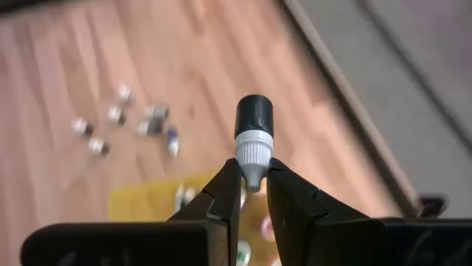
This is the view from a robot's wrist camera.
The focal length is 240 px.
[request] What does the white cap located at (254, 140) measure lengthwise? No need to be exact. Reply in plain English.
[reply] At its longest, the white cap located at (254, 140) measures roughly 1in.
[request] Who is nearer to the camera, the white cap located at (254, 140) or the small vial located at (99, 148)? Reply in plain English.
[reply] When the white cap located at (254, 140) and the small vial located at (99, 148) are compared by distance to the camera, the closer is the white cap.
